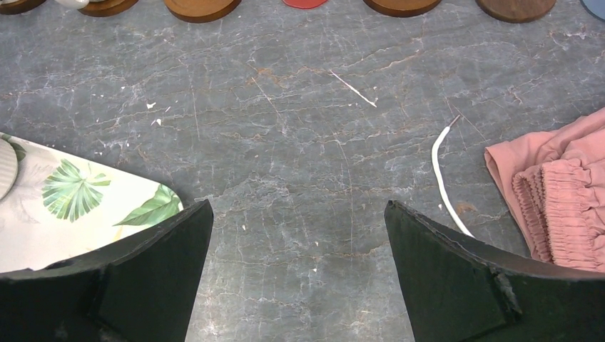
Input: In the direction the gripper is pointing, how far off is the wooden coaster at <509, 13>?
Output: Approx. 27.8 cm.
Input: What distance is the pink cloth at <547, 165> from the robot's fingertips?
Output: It's 22.8 cm.
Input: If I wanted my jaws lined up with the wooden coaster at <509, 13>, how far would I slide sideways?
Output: 23.9 cm right.
